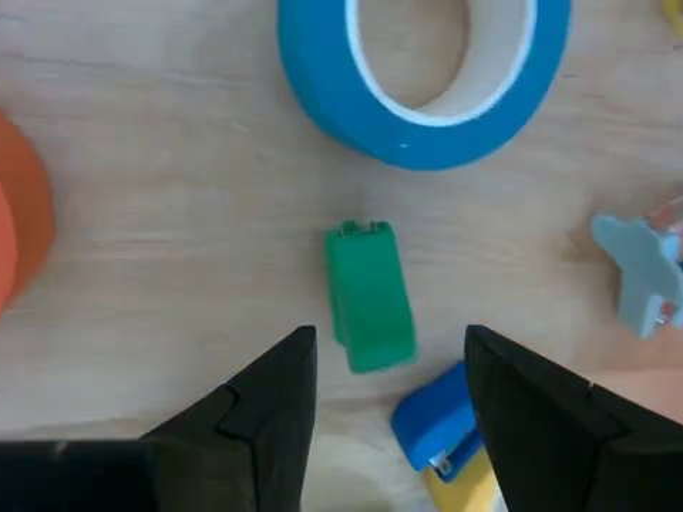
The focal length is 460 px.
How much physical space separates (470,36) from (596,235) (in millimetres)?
78

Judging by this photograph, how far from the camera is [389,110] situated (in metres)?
0.096

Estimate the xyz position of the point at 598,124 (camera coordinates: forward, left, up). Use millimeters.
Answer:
(138, -78, 40)

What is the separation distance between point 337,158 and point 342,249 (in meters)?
0.025

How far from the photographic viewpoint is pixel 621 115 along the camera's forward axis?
0.456 ft

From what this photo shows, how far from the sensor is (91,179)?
0.354 feet

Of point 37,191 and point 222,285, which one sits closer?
point 37,191

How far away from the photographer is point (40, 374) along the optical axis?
0.120 metres

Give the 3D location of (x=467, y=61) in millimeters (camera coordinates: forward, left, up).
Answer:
(119, -33, 50)

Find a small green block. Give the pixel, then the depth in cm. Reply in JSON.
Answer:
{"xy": [370, 300], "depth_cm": 11.7}

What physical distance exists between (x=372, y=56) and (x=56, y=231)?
8.7 centimetres

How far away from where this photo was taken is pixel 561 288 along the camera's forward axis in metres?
0.156

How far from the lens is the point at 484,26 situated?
11.1 cm

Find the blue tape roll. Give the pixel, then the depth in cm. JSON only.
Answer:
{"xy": [421, 71], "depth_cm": 11.9}

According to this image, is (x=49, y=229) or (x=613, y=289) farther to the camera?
(x=613, y=289)

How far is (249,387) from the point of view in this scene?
0.074m

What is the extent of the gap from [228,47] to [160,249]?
52 mm

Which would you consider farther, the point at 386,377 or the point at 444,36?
the point at 386,377

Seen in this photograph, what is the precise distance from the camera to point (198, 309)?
125mm
